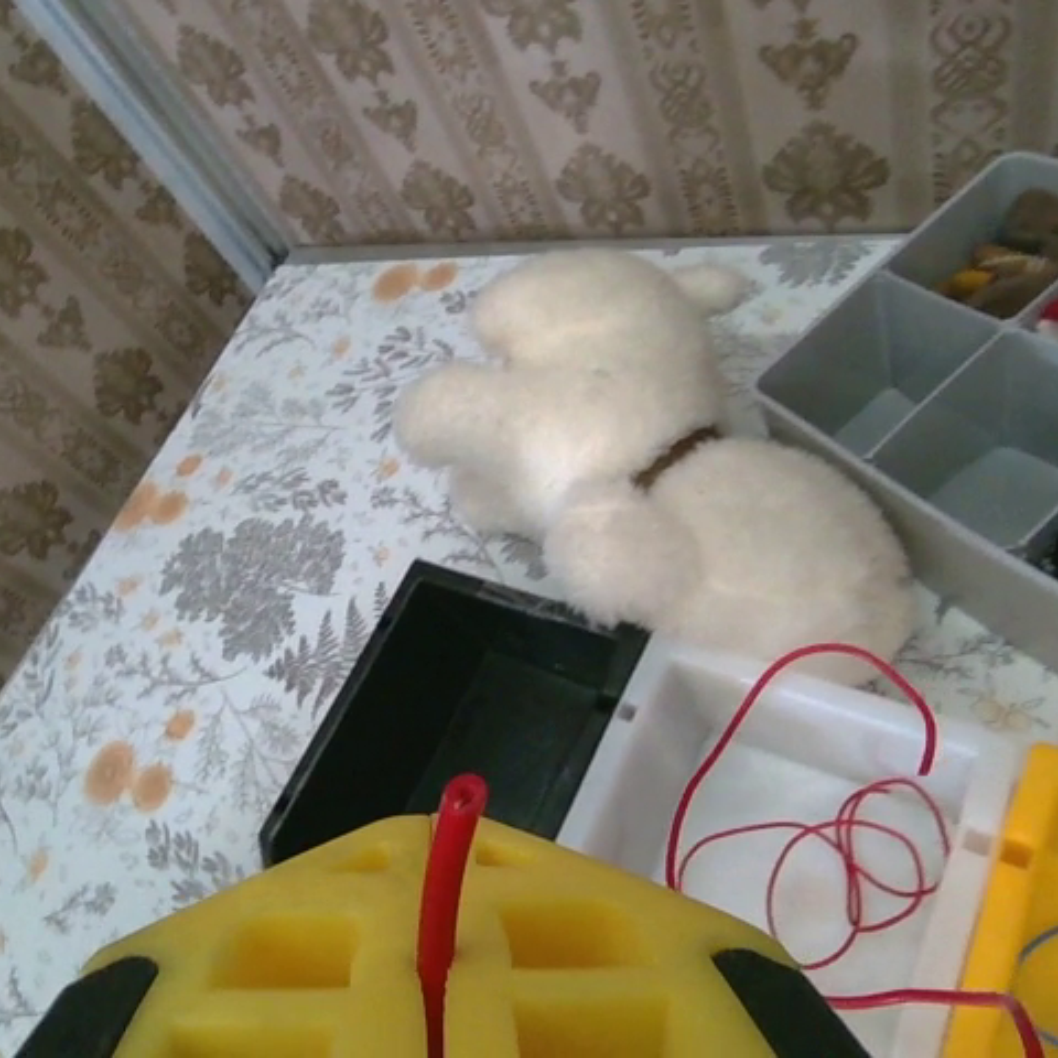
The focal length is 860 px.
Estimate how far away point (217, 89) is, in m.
0.668
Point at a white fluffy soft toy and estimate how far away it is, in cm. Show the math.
Pixel: (587, 446)
Opposite edges: (477, 300), (906, 636)
Size in pixels = sqrt((906 - 477)**2 + (636 - 300)**2) = 545 px
Actual size ~ 23.0 cm
Depth = focal length * actual size / size in pixels = 860 * 23.0 / 545 = 36.3 cm
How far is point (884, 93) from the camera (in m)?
0.432
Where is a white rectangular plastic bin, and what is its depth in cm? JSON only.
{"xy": [818, 739], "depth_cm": 31.4}
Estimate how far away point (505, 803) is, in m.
0.399
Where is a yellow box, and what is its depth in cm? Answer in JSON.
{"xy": [1039, 838], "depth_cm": 23.8}
